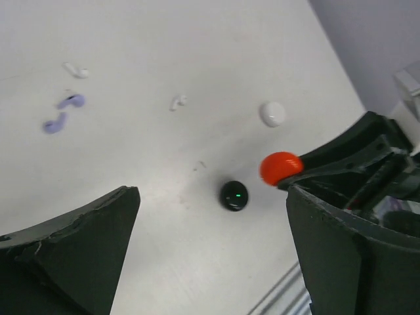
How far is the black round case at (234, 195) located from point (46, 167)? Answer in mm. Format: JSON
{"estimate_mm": 259}
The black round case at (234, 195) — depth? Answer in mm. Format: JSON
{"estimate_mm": 400}
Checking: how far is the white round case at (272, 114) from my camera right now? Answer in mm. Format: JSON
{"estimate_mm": 492}
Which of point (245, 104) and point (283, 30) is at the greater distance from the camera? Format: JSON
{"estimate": "point (283, 30)"}
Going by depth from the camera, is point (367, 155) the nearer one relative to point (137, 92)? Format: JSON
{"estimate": true}
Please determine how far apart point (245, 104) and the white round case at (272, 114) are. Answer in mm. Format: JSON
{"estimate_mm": 59}
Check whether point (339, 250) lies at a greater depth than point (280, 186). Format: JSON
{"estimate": false}
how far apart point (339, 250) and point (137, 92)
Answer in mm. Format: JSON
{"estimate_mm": 362}
